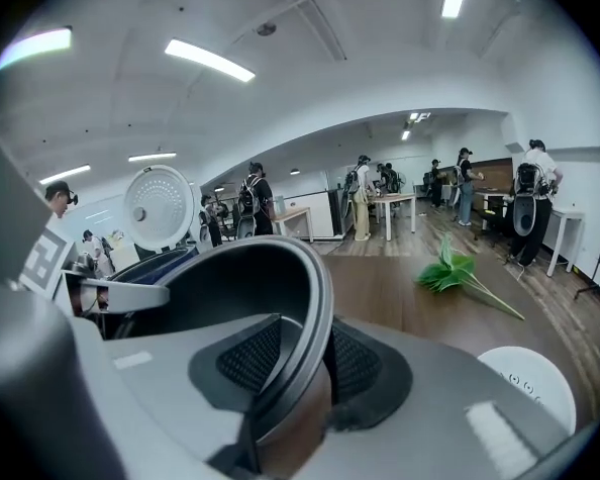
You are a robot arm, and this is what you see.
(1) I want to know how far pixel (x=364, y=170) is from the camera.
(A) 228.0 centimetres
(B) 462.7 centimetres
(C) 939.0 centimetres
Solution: A
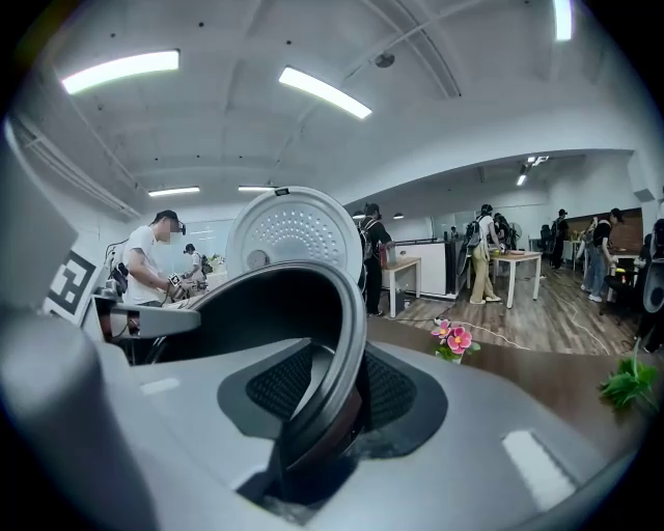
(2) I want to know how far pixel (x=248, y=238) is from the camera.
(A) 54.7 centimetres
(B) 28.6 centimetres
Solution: B
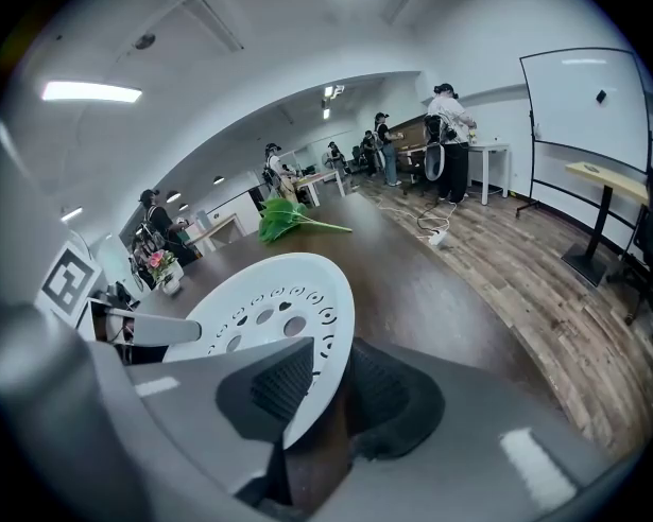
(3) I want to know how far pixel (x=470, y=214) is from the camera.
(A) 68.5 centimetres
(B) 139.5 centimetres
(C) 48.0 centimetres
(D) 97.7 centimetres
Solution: B
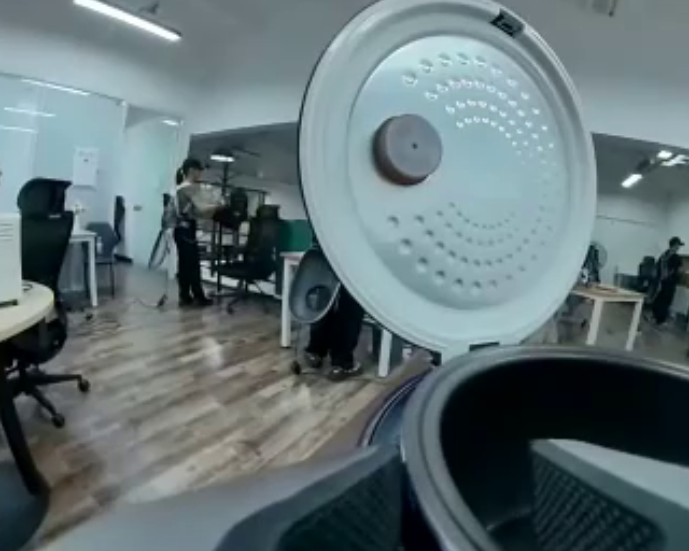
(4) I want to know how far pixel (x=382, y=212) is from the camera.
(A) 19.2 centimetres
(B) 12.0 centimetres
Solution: A
